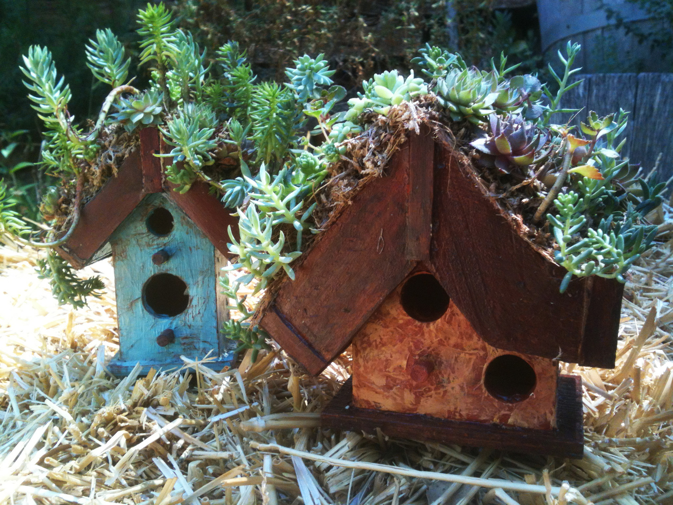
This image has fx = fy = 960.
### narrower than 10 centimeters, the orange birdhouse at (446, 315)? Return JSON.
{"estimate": false}

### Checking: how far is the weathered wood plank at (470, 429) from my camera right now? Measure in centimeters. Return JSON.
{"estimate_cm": 64.0}

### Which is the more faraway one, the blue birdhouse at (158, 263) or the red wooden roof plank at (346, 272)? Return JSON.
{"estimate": "blue birdhouse"}

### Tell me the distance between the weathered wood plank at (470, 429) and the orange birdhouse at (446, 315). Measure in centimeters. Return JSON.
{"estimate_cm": 7.8}

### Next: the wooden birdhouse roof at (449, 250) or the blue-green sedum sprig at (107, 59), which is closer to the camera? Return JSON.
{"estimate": "wooden birdhouse roof"}

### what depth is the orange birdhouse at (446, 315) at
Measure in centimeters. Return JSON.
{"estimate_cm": 64.0}

